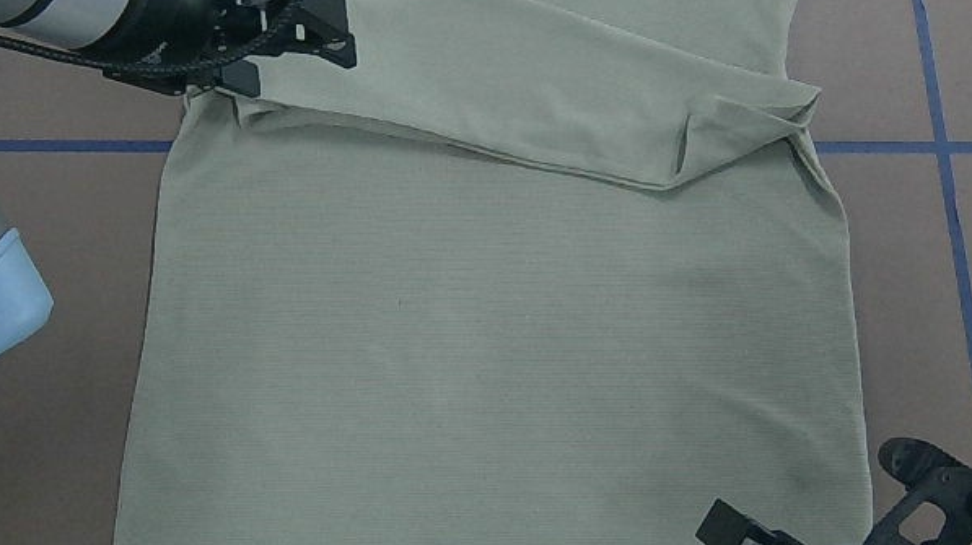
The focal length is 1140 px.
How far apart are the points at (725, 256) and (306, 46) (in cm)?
37.4
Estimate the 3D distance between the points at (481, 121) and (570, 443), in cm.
26.3
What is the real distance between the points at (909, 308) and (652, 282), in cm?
19.5
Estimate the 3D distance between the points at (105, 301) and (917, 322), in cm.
60.9
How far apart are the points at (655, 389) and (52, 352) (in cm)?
44.0
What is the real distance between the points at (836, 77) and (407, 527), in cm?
49.8
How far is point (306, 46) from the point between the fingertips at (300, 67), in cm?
7.0
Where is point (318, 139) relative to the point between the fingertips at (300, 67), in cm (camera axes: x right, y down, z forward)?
-1.1, 2.3, 17.5
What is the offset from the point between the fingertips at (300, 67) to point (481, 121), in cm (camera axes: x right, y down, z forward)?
11.7, 0.9, 17.5
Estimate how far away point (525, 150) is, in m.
0.892
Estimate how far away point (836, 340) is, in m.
0.838
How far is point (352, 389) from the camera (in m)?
0.825
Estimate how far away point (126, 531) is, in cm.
78.3
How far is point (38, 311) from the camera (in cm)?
54.6
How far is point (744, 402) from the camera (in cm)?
82.5
